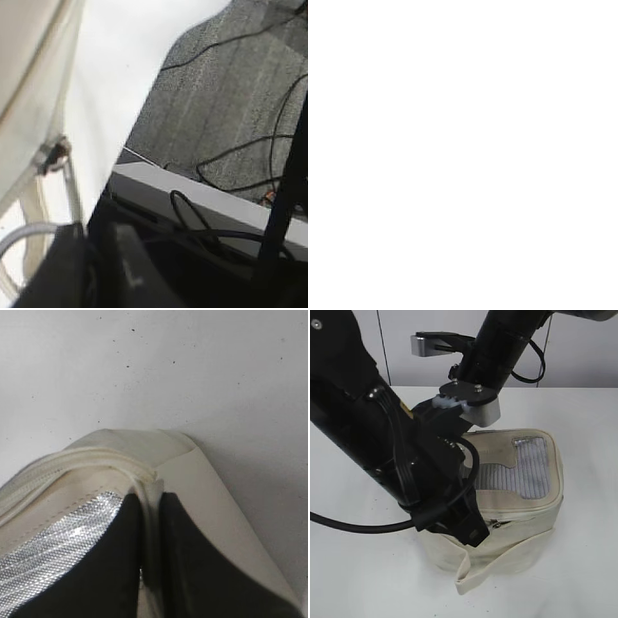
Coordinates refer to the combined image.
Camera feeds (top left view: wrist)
Prompt: Can you tell how far pixel (x=271, y=17) is from the camera? Roughly is fine.
Response: about 1335 millimetres

Prompt: Is it the case that pixel (x=8, y=290) lies farther from the camera than pixel (x=276, y=47)?
Response: no

Prompt: What depth does the camera see pixel (x=94, y=183) at? Roughly is fine.
Response: about 289 millimetres

Prompt: Need depth of pixel (x=225, y=296) from the camera. Roughly is fine.
Response: about 508 millimetres

